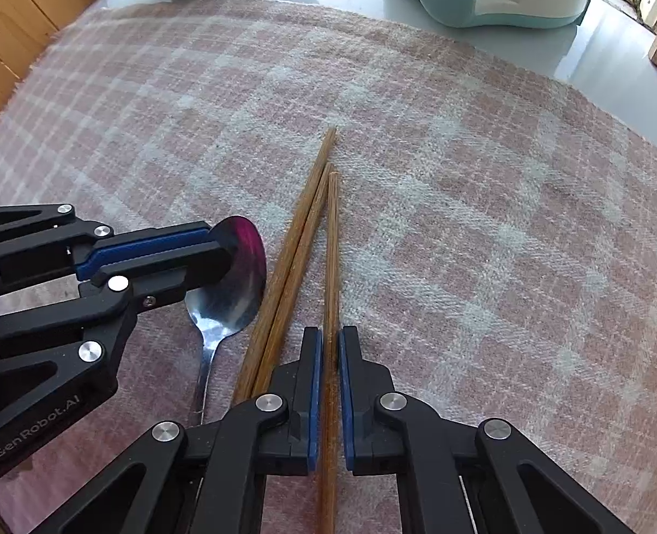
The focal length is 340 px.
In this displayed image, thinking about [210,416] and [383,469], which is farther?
[210,416]

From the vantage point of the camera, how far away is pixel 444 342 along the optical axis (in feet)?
0.404

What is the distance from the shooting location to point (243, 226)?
14.5 centimetres

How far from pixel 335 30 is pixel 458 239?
5.85 inches

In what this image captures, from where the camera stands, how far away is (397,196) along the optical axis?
0.457ft

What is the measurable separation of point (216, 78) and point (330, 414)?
0.635 feet

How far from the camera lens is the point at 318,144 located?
15.2 centimetres

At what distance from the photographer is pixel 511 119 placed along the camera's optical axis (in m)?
0.139

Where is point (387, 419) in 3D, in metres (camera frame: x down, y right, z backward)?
(0.037, 0.014, -0.075)

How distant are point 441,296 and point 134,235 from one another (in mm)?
122

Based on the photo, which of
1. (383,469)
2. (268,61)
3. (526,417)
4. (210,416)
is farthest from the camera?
(268,61)

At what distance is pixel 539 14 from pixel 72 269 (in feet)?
0.938

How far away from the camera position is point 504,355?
118mm

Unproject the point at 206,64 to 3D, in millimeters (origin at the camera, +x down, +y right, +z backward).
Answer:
(-132, -81, -181)

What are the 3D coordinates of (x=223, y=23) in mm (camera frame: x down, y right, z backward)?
(-179, -79, -191)

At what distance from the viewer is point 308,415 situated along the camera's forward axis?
0.077m

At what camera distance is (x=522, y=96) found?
0.463 ft

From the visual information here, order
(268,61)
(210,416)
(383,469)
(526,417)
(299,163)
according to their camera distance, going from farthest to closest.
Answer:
1. (268,61)
2. (299,163)
3. (210,416)
4. (526,417)
5. (383,469)

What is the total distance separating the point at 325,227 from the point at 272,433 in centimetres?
9.0

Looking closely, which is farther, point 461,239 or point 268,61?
point 268,61

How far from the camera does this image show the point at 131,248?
10.9 centimetres

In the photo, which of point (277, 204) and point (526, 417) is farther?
point (277, 204)

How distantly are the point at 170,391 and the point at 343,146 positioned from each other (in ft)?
0.459
